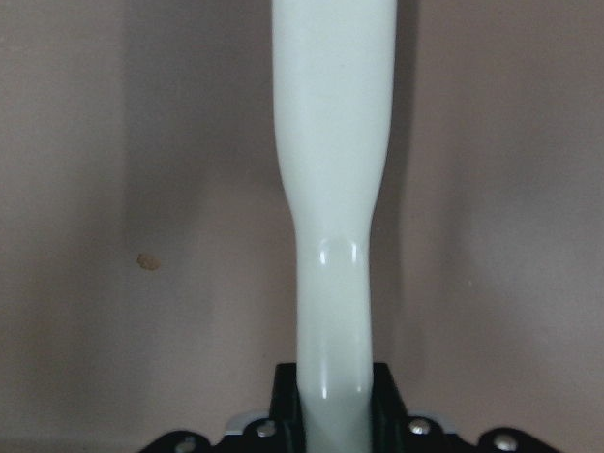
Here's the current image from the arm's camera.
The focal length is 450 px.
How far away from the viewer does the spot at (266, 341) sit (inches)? 8.4 in
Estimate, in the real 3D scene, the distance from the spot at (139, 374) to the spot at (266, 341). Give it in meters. 0.062 m
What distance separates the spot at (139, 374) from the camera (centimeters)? 21.3 cm
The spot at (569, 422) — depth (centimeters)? 22.5 cm
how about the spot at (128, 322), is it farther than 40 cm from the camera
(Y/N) N
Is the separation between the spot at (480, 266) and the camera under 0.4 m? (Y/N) Y
